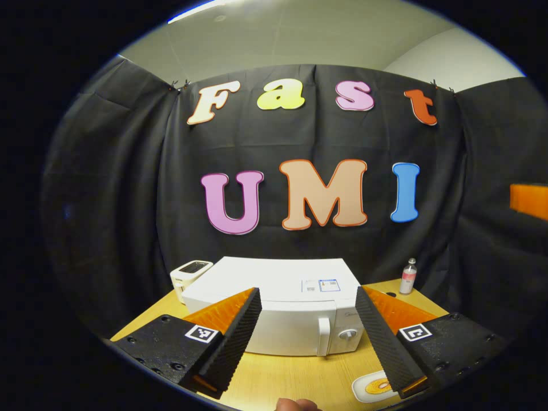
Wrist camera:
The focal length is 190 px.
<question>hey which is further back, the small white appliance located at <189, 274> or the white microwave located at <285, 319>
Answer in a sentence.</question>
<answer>Between the small white appliance located at <189, 274> and the white microwave located at <285, 319>, the greater distance from the camera belongs to the small white appliance.</answer>
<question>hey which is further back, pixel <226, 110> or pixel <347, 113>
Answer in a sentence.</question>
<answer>Between pixel <226, 110> and pixel <347, 113>, the greater distance from the camera belongs to pixel <226, 110>.</answer>
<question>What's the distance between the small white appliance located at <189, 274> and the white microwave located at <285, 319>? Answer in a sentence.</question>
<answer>The direct distance between the small white appliance located at <189, 274> and the white microwave located at <285, 319> works out to 43.5 centimeters.</answer>
